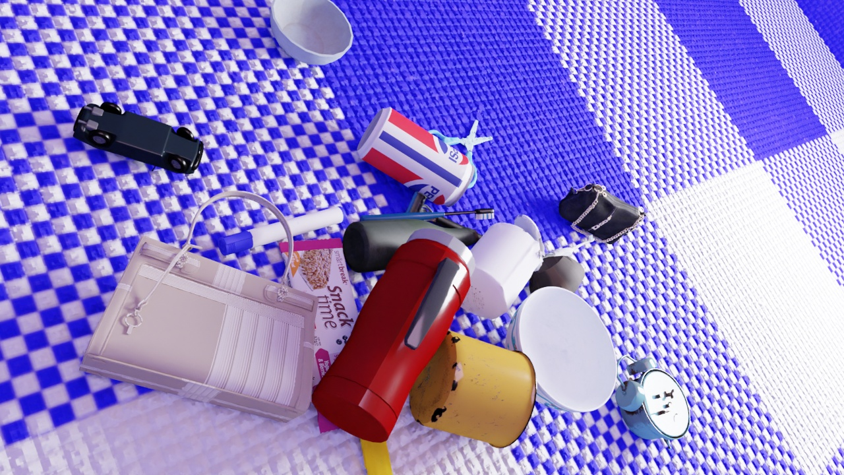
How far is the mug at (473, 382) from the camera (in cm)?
62.4
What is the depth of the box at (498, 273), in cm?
72.3
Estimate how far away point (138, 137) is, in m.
0.562
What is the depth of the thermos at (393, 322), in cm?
56.5
